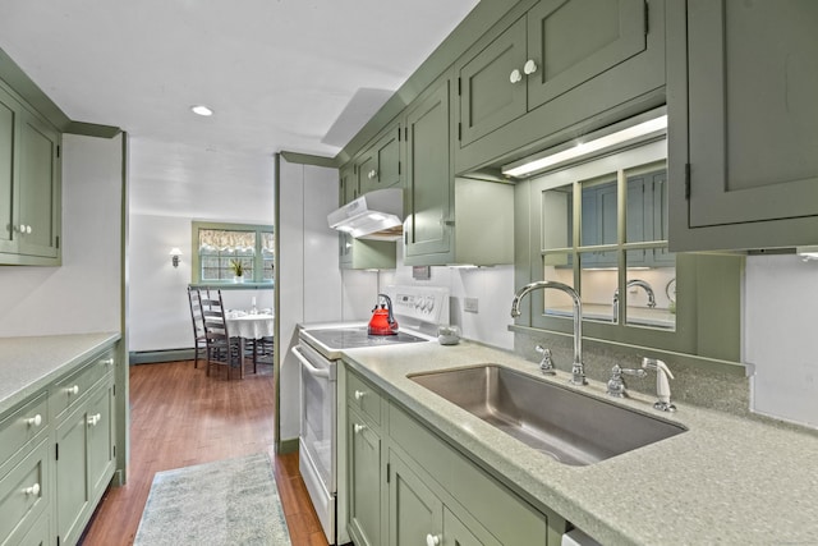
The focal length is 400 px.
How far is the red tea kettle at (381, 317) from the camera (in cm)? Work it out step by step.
Edges: (383, 293), (383, 336)
Actual span: about 25.8 cm
Apparent span = 336 - 293 = 43 px
Depth = focal length * actual span / apparent span = 400 * 25.8 / 43 = 240.0 cm
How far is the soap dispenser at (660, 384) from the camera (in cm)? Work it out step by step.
Edges: (654, 358), (670, 412)
Actual span: about 14.7 cm
Apparent span = sqrt((670 - 654)^2 + (412 - 358)^2) = 56 px
Depth = focal length * actual span / apparent span = 400 * 14.7 / 56 = 105.0 cm
